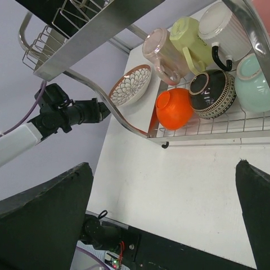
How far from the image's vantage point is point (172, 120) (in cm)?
56.4

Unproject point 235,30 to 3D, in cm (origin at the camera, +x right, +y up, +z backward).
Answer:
(19.3, 20.2, -44.6)

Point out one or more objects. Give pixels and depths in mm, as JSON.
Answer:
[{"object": "white mug", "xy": [223, 31], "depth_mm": 444}]

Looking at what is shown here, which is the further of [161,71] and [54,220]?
[161,71]

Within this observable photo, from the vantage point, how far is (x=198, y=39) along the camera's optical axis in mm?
520

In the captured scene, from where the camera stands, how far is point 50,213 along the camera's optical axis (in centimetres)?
9.9

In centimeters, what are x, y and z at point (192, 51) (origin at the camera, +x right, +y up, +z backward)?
(13.0, 18.7, -53.2)

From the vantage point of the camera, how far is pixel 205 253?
1.514ft

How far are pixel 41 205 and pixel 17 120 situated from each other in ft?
2.812

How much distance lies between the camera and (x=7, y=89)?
85.5cm

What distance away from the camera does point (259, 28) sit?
0.821ft

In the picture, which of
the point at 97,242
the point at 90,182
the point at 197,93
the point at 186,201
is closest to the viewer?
the point at 90,182

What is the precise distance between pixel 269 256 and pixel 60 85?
0.960 meters

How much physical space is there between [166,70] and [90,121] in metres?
0.317

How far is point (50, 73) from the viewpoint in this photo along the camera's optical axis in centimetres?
44.4

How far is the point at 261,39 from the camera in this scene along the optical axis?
256 mm

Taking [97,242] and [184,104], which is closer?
[184,104]

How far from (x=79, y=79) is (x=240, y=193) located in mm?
467
